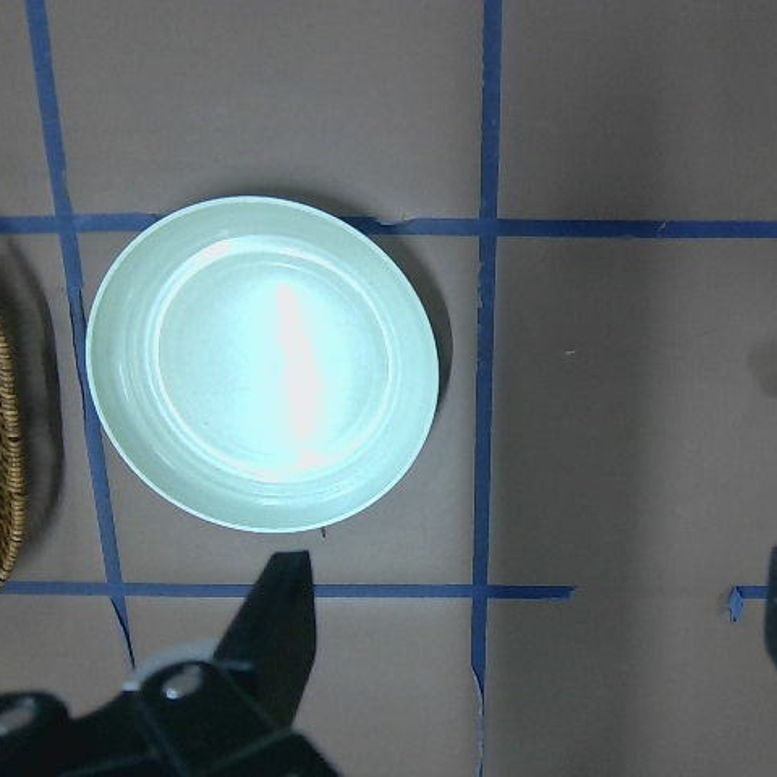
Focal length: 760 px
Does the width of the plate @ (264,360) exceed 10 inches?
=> No
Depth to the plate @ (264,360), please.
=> 17.6 inches
